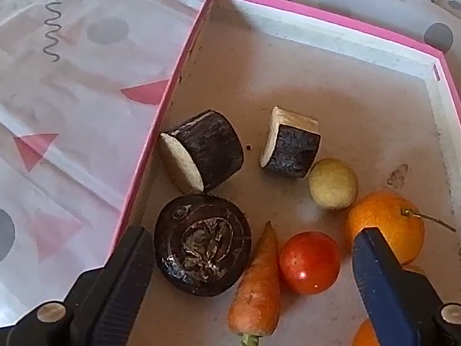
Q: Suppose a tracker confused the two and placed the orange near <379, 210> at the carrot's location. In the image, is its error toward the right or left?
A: Left
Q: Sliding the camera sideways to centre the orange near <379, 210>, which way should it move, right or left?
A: Right
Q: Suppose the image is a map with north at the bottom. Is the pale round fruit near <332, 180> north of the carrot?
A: No
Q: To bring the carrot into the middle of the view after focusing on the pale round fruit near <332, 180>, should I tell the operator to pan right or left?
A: Left
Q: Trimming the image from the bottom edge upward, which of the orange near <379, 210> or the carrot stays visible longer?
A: The orange
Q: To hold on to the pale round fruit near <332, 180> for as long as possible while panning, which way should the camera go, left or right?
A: Right
